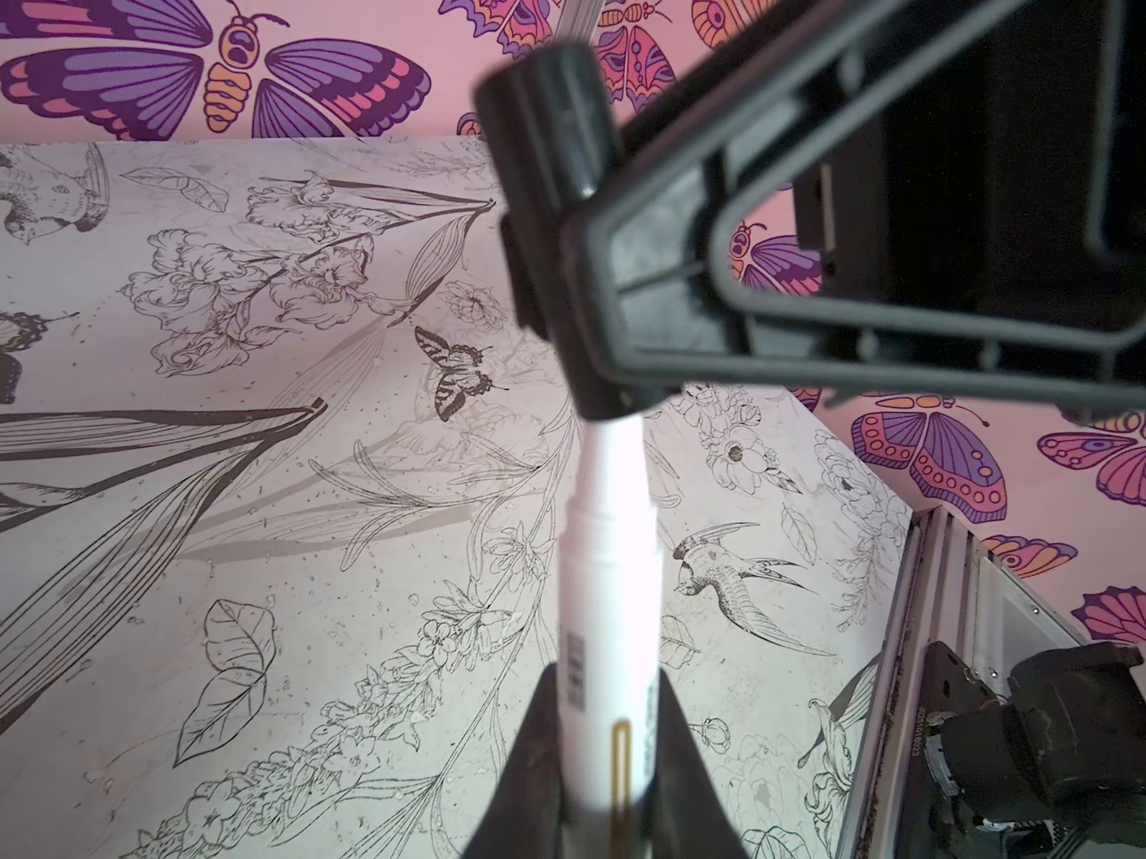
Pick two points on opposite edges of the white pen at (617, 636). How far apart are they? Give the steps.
Actual size ≈ 1.2 cm
Opposite edges: (560, 636), (658, 637)
Size in the image = √((658 - 560)² + (637 - 636)²) = 98 px
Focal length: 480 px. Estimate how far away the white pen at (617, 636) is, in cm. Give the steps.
Depth = focal length · actual size / size in the image = 480 · 1.2 / 98 = 5.9 cm
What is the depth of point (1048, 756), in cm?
29.0
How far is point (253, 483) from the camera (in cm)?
28.2
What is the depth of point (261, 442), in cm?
29.7
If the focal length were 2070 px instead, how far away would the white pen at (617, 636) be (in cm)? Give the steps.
Depth = focal length · actual size / size in the image = 2070 · 1.2 / 98 = 25.3 cm
